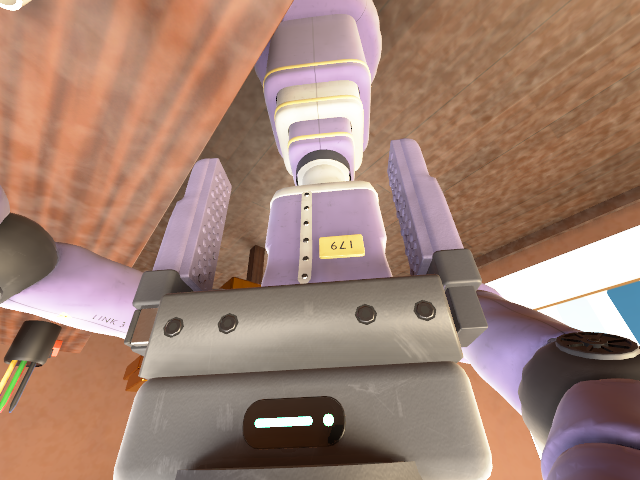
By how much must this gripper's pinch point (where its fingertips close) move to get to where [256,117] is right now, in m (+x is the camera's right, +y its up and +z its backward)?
(-0.274, 0.509, -1.193)

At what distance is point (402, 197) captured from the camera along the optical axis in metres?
0.105

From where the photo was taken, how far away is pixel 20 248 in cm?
25.2

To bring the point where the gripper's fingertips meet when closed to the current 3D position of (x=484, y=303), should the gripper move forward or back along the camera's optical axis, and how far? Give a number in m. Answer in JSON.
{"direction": "forward", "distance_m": 0.163}

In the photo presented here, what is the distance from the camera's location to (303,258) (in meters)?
0.419

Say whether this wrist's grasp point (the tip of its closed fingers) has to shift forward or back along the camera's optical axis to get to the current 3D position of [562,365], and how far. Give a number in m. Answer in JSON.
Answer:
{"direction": "forward", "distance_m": 0.037}

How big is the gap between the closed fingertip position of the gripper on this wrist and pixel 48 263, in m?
0.291

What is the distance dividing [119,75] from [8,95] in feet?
0.526

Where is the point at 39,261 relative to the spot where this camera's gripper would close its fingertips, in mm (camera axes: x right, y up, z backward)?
(-243, -51, -139)

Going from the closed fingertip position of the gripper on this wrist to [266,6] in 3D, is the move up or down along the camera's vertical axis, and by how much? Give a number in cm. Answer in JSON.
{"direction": "up", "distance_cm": 22.5}

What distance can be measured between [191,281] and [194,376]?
3.6cm

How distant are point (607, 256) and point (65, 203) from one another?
4.075 feet

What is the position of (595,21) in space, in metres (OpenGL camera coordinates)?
(0.978, 0.776, -1.061)

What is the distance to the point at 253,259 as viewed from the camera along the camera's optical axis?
6.743ft

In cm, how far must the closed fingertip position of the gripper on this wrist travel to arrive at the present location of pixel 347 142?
52.2

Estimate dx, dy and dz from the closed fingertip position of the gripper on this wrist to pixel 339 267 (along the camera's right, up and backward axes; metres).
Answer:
(0.032, -0.069, -0.276)

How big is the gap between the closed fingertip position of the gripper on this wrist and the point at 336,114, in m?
0.581

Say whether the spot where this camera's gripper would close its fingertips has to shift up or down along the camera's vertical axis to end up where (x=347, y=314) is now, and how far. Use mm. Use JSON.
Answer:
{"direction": "down", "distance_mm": 49}

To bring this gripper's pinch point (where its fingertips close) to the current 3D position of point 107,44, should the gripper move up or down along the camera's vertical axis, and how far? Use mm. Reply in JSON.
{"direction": "up", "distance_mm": 199}

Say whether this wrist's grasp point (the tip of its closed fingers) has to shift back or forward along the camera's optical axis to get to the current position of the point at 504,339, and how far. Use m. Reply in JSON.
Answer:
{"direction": "forward", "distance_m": 0.098}
